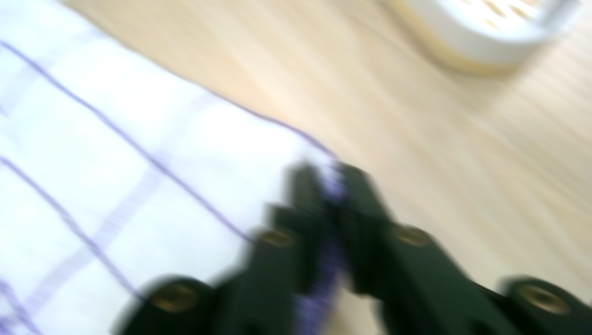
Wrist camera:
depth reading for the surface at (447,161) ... 0.14 m
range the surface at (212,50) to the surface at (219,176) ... 0.09 m
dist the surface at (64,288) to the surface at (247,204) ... 0.07 m
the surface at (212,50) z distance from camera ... 0.17 m
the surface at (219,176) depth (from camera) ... 0.12 m
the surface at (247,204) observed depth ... 0.11 m
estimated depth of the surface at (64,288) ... 0.10 m
